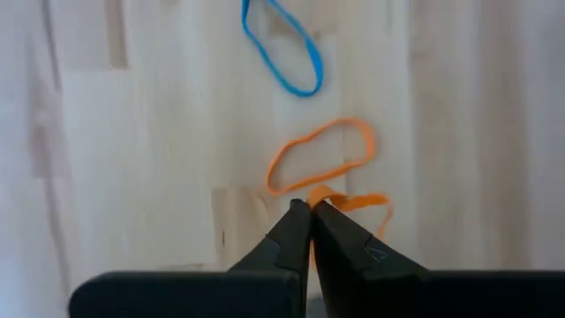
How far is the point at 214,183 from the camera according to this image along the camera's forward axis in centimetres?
18.4

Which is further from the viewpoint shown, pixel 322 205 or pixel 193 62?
pixel 193 62

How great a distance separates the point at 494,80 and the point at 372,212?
118mm

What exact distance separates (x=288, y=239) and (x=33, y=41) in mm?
208

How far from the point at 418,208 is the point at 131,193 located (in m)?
0.187

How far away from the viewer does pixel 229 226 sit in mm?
186

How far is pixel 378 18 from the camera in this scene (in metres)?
0.181

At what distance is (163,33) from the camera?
17.7cm

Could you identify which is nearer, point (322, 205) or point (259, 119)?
point (322, 205)

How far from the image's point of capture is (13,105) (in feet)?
0.577

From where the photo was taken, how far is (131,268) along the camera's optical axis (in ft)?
0.607

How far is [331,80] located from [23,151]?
19.9cm

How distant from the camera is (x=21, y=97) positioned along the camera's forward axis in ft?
0.577

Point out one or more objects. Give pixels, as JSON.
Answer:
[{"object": "blue band", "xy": [282, 44]}, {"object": "orange rubber band", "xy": [362, 203]}]

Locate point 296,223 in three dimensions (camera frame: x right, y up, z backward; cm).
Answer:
(0.3, -1.8, -8.4)

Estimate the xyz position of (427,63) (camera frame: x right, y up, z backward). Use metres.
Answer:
(0.092, 0.064, -0.184)

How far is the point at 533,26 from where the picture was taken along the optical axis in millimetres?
184

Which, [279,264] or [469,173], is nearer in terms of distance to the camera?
[279,264]
